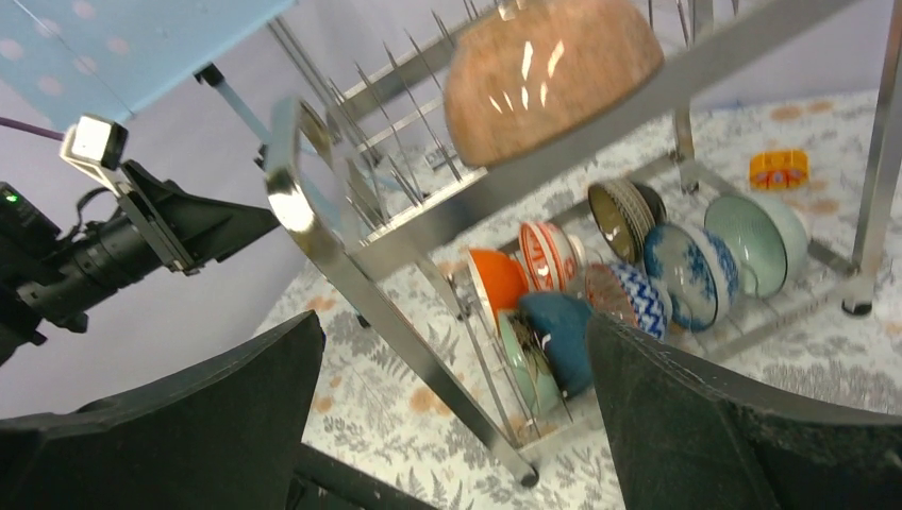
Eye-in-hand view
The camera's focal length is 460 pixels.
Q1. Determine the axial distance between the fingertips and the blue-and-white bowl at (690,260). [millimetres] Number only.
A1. 221

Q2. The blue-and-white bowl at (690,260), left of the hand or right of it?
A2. right

